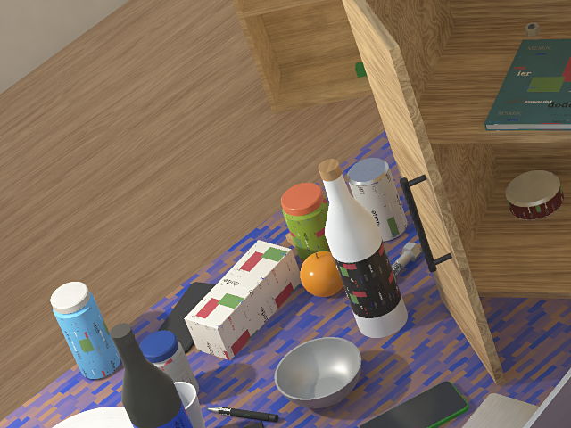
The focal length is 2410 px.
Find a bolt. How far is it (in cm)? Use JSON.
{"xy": [406, 257], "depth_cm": 366.5}
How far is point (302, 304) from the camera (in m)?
3.68
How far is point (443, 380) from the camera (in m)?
3.46
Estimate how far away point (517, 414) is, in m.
3.34
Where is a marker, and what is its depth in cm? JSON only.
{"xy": [244, 414], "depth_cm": 350.7}
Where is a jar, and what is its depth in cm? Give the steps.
Location: (85, 330)
Edges: (64, 284), (106, 376)
Size in the image = sqrt((106 - 64)^2 + (376 - 284)^2) = 101 px
Physical size: about 15.9 cm
Depth = focal length * physical size / size in the image = 2410 * 15.9 / 101 = 379.4 cm
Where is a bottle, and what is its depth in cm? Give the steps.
Location: (361, 259)
Edges: (332, 256), (381, 239)
Size in the image = sqrt((381 - 332)^2 + (256 - 239)^2) = 52 px
Physical size: about 7.5 cm
Depth = focal length * physical size / size in the image = 2410 * 7.5 / 52 = 347.6 cm
